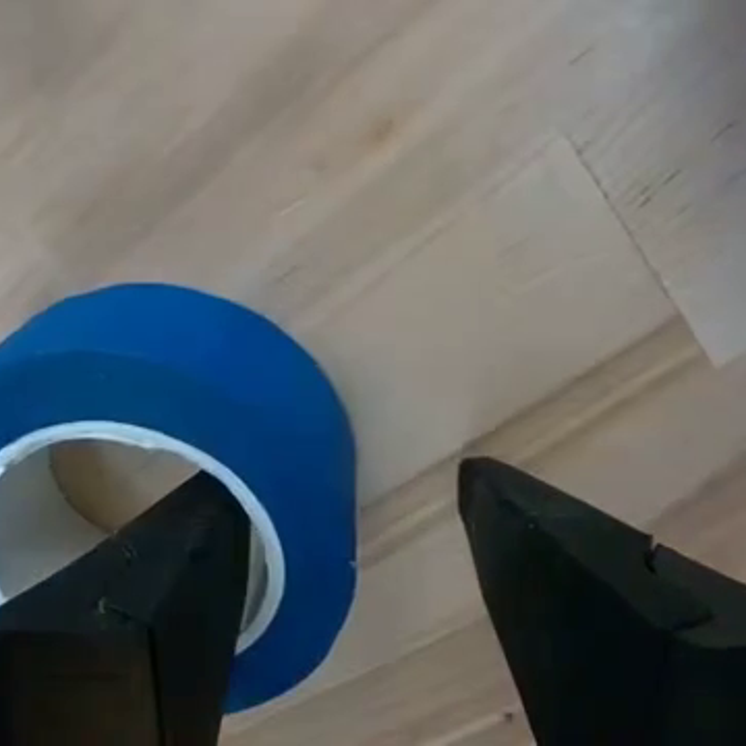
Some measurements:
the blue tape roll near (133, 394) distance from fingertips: 5 cm
